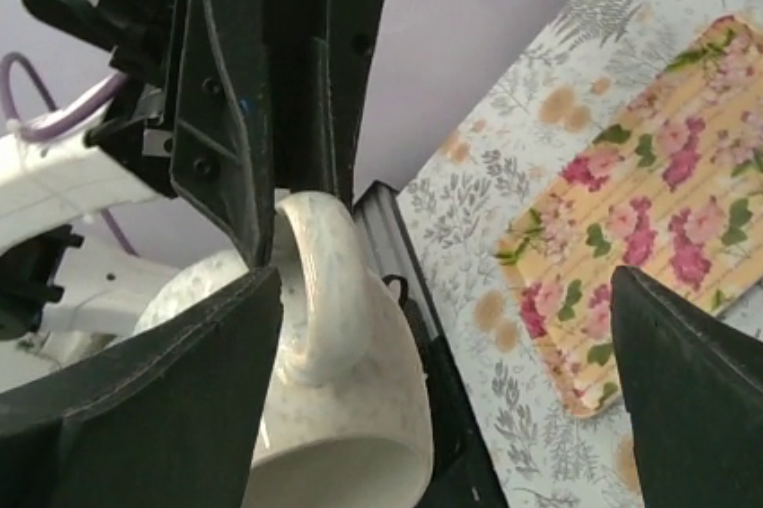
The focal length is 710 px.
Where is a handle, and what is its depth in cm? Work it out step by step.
Location: (316, 354)
Opposite edges: (324, 194), (328, 380)
Span in pixels = √((328 − 324)² + (380 − 194)²) = 186 px
Physical span ≈ 4.8 cm
Depth = focal length × physical span ÷ span in pixels = 710 × 4.8 ÷ 186 = 18.3 cm
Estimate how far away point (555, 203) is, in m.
0.65
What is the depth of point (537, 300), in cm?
61.1
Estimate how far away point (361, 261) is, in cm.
17.9
